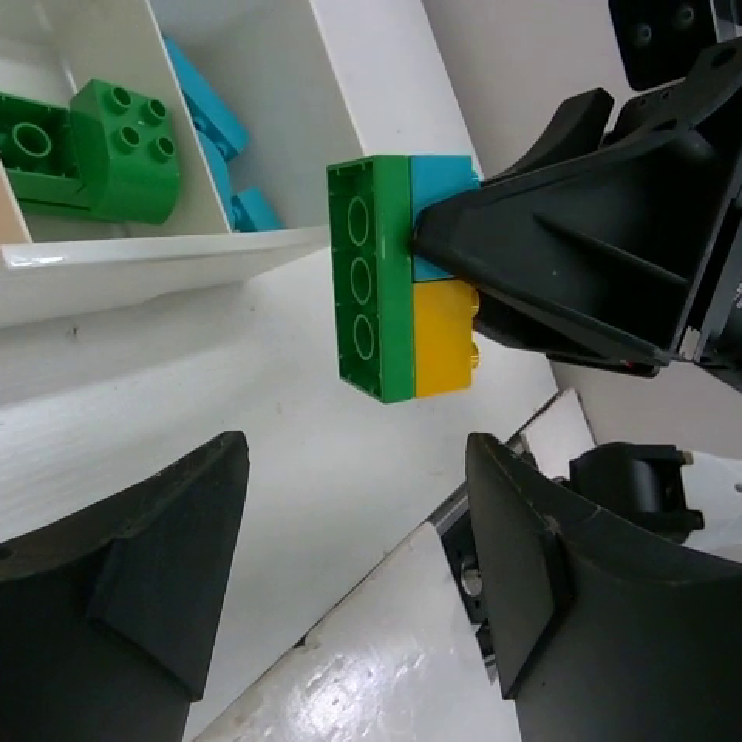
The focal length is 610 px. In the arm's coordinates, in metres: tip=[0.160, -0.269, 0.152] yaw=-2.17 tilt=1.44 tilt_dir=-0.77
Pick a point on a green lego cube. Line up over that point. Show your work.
Green lego cube: at (370, 189)
Where the gripper would land: (70, 531)
Gap right in the image ≈ -0.018 m, ignoring height (the point only appears right of the landing spot because of the viewpoint)
Gap up in the image ≈ 0.060 m
Image right, in the arm's axes = (cos(yaw), sin(yaw)) = (cos(-2.17), sin(-2.17)) = (-0.564, -0.826)
Image up, in the arm's axes = (-sin(yaw), cos(yaw)) = (0.826, -0.564)
Move = gap right * image right + gap up * image up = -0.018 * (-0.564, -0.826) + 0.060 * (0.826, -0.564) = (0.060, -0.019) m
Goal = tip + move = (0.160, -0.269) + (0.060, -0.019) = (0.220, -0.288) m
Distance to move = sqrt(0.060^2 + (-0.019)^2) = 0.063 m
Lined up before the move (within 0.02 m)? 0.063 >= 0.02, so no
